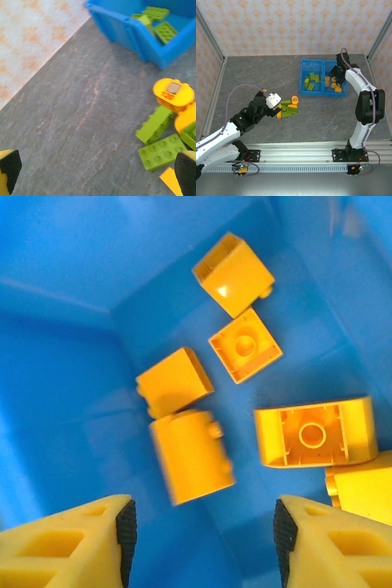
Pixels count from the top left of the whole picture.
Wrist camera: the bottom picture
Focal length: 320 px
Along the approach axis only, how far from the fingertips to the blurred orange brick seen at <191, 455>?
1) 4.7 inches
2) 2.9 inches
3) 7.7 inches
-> 2) 2.9 inches
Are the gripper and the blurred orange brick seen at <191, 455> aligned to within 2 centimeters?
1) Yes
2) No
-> 2) No
